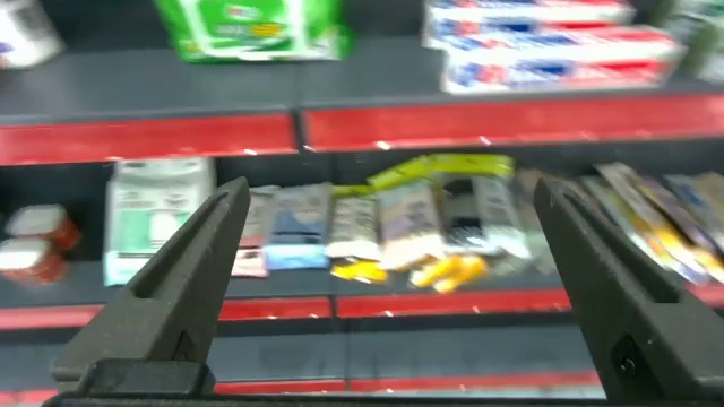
### The surface at 434,329 and the surface at 246,71: which is further from the camera?
the surface at 434,329

### Where along the depth axis is the wet wipes seen at 250,27, counting from the camera? I need it in inches.
about 15.4 inches

### How far into the scene is the surface at 509,83, counting from the camera? I need it in inches.
about 14.3 inches

